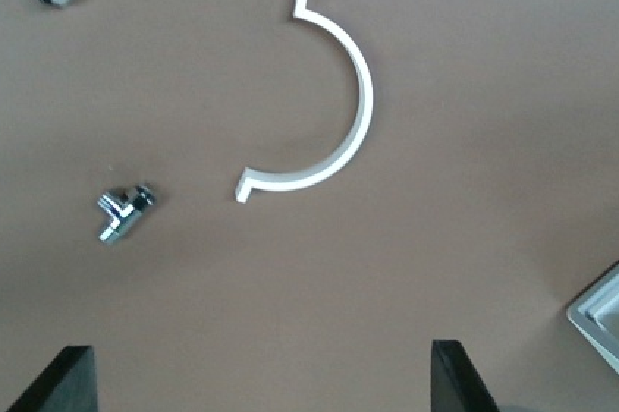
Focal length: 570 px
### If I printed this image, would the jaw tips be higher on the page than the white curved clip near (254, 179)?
no

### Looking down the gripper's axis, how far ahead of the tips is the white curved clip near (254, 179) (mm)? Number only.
343

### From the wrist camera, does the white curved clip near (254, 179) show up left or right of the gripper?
left

